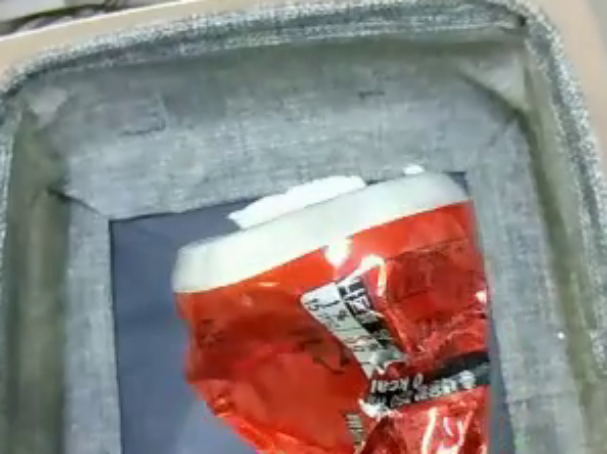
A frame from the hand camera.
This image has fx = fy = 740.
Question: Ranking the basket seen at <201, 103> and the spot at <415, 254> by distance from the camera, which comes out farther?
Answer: basket seen at <201, 103>

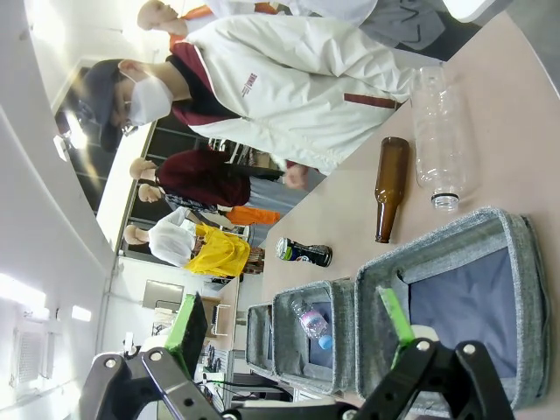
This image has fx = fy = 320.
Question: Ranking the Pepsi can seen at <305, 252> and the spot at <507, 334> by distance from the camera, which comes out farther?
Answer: Pepsi can seen at <305, 252>

